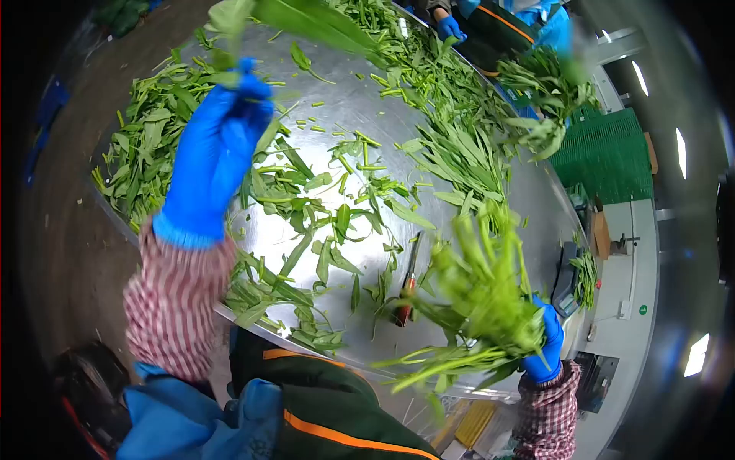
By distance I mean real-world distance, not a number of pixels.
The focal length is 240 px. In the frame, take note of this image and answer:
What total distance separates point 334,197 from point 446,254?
12.82 inches

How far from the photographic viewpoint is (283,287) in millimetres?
419

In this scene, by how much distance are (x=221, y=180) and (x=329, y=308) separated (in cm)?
37.2

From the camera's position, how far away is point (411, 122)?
0.601 m

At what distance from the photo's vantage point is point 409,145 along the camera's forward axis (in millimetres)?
590

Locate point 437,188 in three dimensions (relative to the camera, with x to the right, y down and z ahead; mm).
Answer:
(165, -106, 618)

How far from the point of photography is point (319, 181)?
0.471m

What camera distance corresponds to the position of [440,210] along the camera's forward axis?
24.13 inches

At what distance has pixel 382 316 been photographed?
1.664 feet

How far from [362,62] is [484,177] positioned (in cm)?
49.1

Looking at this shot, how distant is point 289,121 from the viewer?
460 millimetres

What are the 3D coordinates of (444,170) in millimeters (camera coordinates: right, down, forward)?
(187, -157, 620)

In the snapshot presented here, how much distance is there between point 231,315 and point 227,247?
0.232m

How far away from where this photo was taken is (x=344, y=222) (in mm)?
478

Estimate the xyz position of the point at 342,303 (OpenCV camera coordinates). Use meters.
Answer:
(-0.073, 0.160, 0.476)

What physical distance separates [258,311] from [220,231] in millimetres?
274

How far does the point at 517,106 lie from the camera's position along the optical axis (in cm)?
235.9
